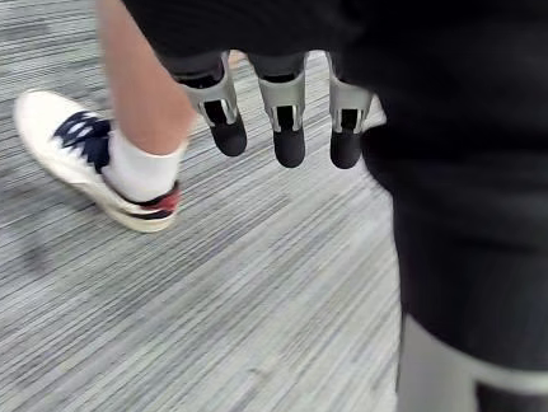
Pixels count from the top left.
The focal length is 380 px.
**How far does the camera sit from the white shoe at pixel x=87, y=153? Answer in centimeters. Digits only.**
52.9

**please estimate depth for the spot at x=83, y=279
Answer in centimeters. Digits only.**
52.3

**How far apart, point to point, are the white shoe at pixel x=87, y=153 and the spot at x=501, y=215? Answer in centimeters. Digits only.**
55.4

**Determine the additional camera distance of the spot at x=335, y=380 over the spot at x=45, y=193. Answer in centimeters. Digits only.**
10.1

**what is distance between the spot at x=335, y=380 and the spot at x=45, y=193
Answer in centimeters. Digits only.**
52.4

**how far is it the spot at x=83, y=279 to the spot at x=436, y=385
Answer in centimeters. Digits only.**
53.3

**Along the viewing direction, how far away is the spot at x=436, y=385? Answer in centimeters. Digits only.**
7.5

**Does the spot at x=51, y=51 lie beyond 25 cm of the camera?**
Yes

